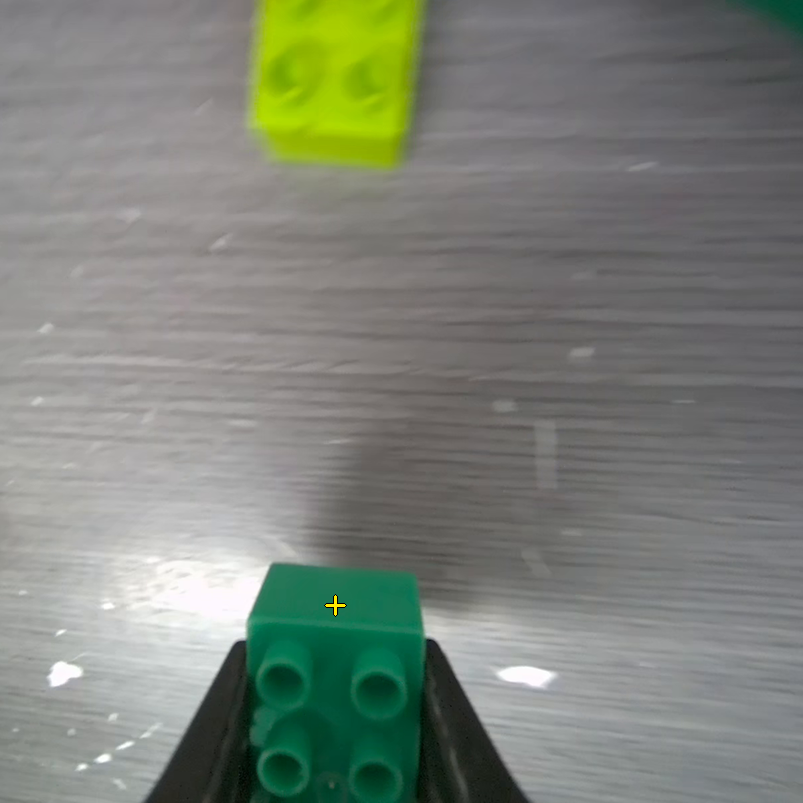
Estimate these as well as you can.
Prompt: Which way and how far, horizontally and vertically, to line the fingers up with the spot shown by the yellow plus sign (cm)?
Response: left by 0.1 cm, up by 2.3 cm

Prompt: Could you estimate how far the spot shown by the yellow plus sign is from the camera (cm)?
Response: approx. 7.9 cm

